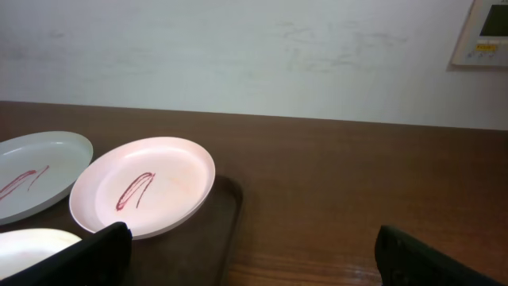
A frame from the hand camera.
Is the plate @ (144, 187) at a distance of less than 20 inches from the tips of the gripper fingers? Write 1 for yes and 0 for no. 1
